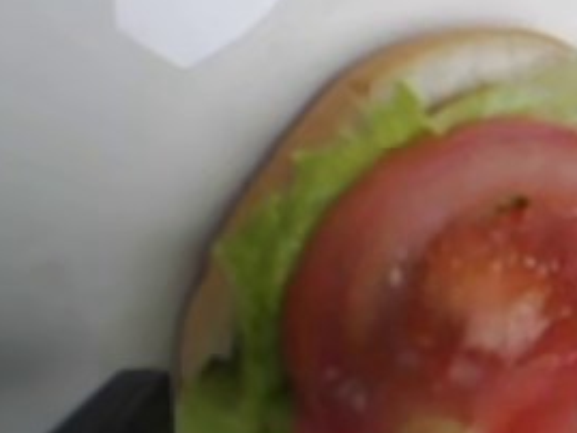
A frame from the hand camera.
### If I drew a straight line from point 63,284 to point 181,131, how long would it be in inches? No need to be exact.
1

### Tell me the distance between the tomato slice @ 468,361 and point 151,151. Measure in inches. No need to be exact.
2

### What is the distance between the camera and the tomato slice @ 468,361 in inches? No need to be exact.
6

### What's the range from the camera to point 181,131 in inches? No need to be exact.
6

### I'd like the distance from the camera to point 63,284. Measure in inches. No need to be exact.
6

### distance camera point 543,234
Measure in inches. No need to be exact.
6

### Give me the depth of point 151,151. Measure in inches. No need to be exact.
6

